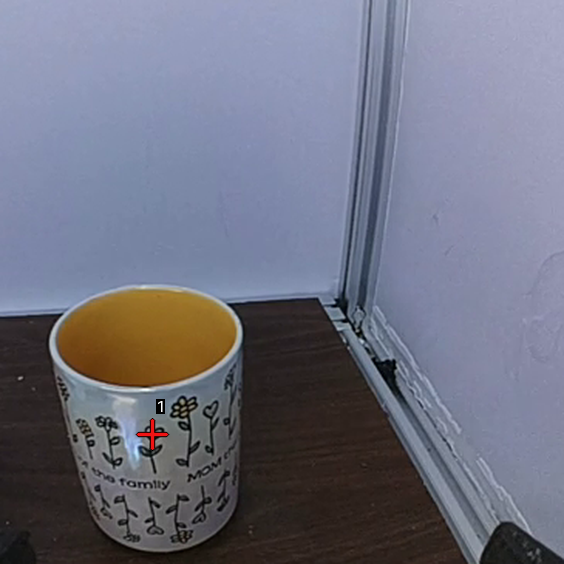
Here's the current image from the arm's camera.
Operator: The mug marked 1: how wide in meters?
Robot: 0.080
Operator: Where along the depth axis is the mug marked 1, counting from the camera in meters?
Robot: 0.207
